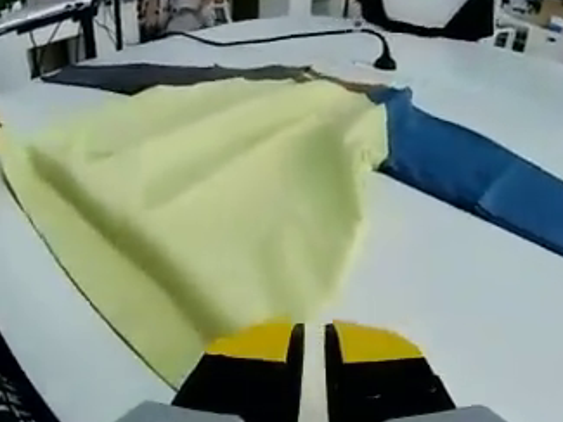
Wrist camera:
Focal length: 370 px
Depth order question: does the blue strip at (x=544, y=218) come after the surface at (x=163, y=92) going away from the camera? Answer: No.
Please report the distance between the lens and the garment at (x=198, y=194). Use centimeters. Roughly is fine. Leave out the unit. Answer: 25
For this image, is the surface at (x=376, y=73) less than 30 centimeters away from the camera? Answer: No.
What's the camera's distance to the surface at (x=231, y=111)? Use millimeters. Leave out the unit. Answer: 353
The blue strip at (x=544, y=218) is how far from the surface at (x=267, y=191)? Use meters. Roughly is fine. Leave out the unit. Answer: 0.21
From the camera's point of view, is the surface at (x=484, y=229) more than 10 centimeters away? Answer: Yes.
